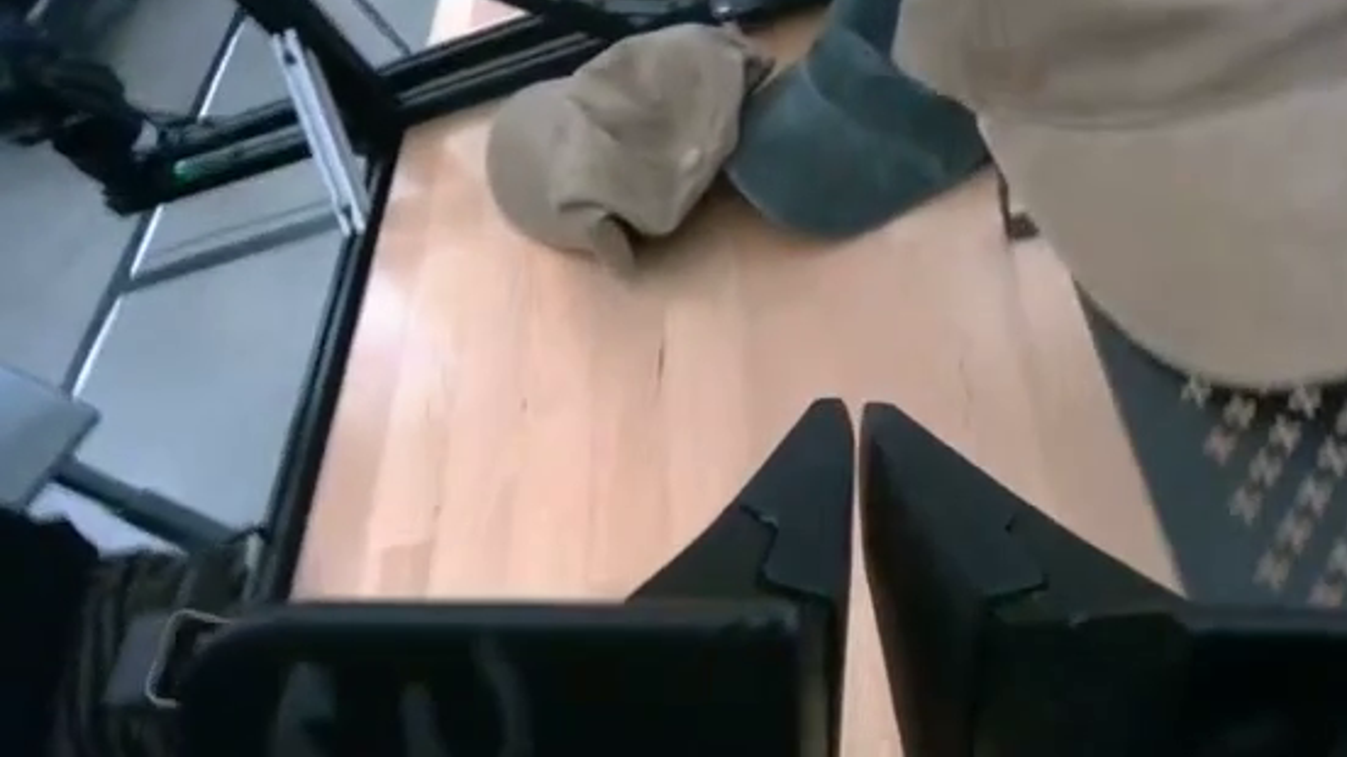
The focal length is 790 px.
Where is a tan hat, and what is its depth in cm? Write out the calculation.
Location: (616, 137)
Edge pixels: (534, 237), (698, 24)
Span in the image = sqrt((698 - 534)^2 + (237 - 24)^2) = 269 px
True span: about 17.5 cm
Depth = focal length * true span / span in the image = 790 * 17.5 / 269 = 51.4 cm
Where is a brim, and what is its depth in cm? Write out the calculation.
Location: (1309, 235)
Edge pixels: (1275, 97), (1344, 376)
Span in the image = sqrt((1344 - 1275)^2 + (376 - 97)^2) = 287 px
True span: about 7.7 cm
Depth = focal length * true span / span in the image = 790 * 7.7 / 287 = 21.2 cm
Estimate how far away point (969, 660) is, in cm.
6.4
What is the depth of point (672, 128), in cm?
48.5
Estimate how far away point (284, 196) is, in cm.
209.2
